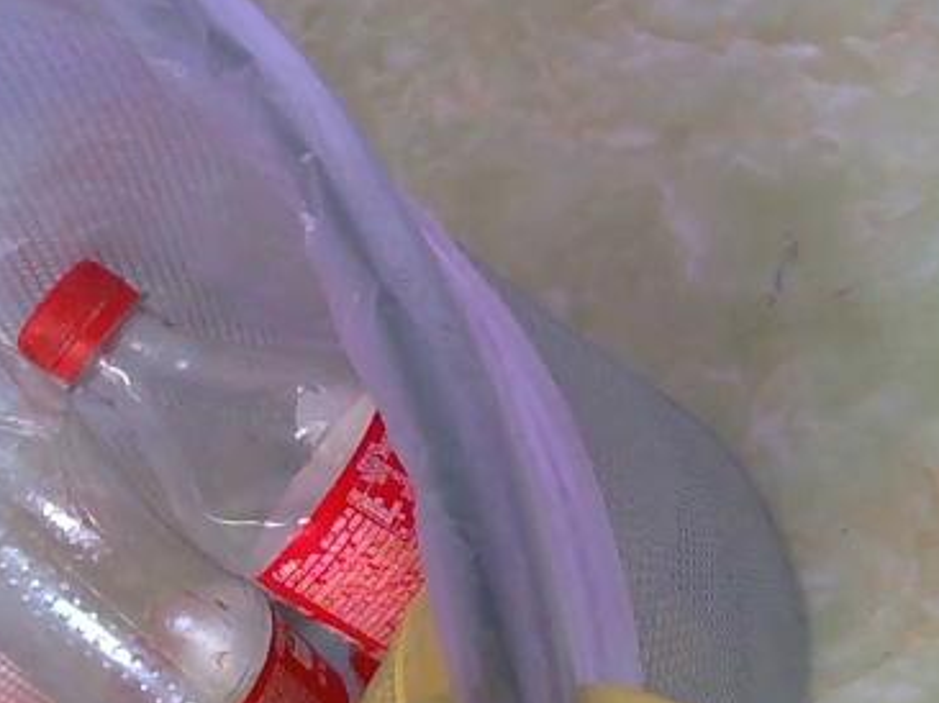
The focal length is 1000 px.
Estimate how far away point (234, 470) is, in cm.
27.2
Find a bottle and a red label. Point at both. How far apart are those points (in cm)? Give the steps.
Bottle: pixel (280, 473), depth ≈ 27.1 cm
Red label: pixel (347, 568), depth ≈ 25.1 cm
Gap in the image plane ≈ 3.0 cm
Depth gap = 27.1 − 25.1 = 2.0 cm
Distance = √(gap in the image plane² + depth gap²) = √(3.0² + 2.0²) = 3.6 cm
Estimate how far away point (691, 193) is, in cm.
38.0
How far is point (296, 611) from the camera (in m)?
0.284
